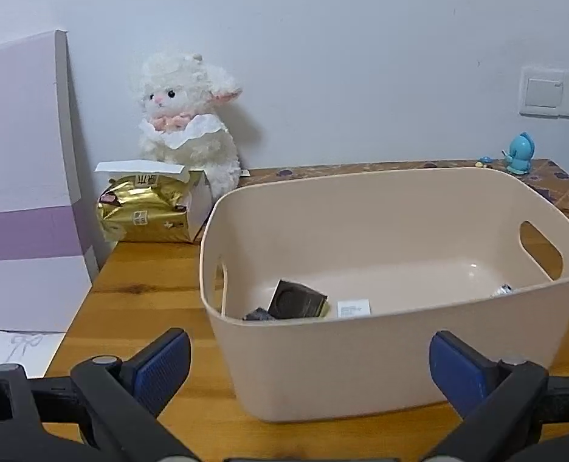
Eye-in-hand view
Depth comparison between the point at [36, 335] and the point at [161, 363]: which is farther?
=> The point at [36, 335].
Please determine whether the point at [324, 238] is closer to the camera than the point at [383, 64].
=> Yes.
Estimate the distance from the camera to the point at [101, 299].
=> 48.8 cm.
